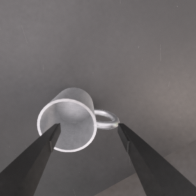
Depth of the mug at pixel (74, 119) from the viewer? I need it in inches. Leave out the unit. 7.9
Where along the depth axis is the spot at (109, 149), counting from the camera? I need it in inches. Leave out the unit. 9.1
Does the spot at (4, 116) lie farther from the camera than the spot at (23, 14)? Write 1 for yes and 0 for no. 1
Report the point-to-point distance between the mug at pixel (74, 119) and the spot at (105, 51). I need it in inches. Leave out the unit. 5.3
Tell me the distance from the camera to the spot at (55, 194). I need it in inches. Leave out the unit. 9.9
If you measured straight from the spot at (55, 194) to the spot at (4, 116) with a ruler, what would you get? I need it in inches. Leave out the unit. 8.8
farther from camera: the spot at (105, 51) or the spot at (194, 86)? spot at (194, 86)
